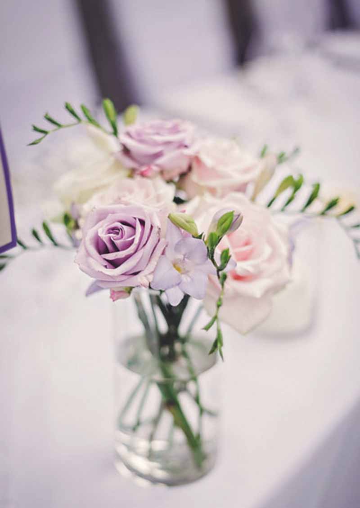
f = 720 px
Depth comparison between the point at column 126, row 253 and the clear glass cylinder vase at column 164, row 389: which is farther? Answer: the clear glass cylinder vase at column 164, row 389
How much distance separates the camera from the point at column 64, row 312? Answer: 68.6 cm
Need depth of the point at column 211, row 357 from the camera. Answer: 52.5 cm
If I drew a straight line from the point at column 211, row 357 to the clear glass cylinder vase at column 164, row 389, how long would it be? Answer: 4.2 cm
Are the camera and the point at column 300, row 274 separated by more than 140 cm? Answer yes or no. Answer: no
